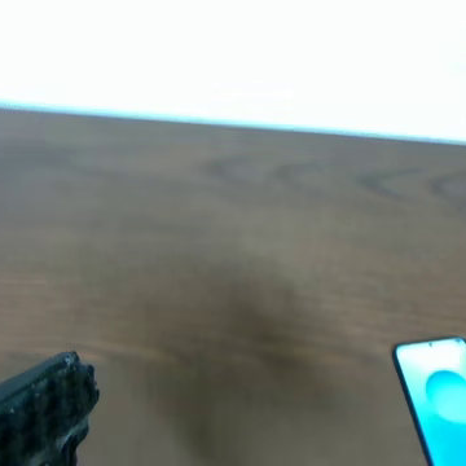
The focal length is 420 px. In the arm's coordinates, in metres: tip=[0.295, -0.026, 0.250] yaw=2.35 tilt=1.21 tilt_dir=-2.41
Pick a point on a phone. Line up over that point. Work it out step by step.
Phone: at (439, 370)
Where the gripper would land: below the image
Offset right in the image ≈ 0.160 m
Offset up in the image ≈ 0.126 m
Image right, in the arm's axes = (cos(yaw), sin(yaw)) = (cos(2.35), sin(2.35)) = (-0.703, 0.711)
Image up, in the arm's axes = (-sin(yaw), cos(yaw)) = (-0.711, -0.703)
Move = offset right · image right + offset up · image up = 0.160 · (-0.703, 0.711) + 0.126 · (-0.711, -0.703) = (-0.202, 0.025) m
Goal = tip + move = (0.295, -0.026) + (-0.202, 0.025) = (0.093, -0.001) m
Length of the move = √((-0.202)² + 0.025²) = 0.204 m
Lined up before the move (within 0.02 m)? 0.204 ≥ 0.02, so no
